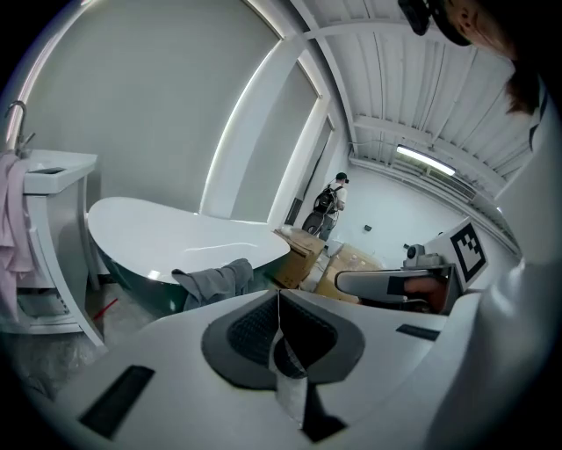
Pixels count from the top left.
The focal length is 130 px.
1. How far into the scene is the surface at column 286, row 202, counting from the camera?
approx. 1.73 m
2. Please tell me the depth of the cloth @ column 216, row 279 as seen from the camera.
approx. 0.33 m
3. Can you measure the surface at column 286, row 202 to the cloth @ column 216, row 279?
approx. 1.50 m
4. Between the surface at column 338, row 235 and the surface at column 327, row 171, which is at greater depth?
the surface at column 338, row 235
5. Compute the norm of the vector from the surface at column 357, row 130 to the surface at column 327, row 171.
approx. 1.27 m
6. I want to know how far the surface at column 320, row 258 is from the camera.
approx. 2.59 m
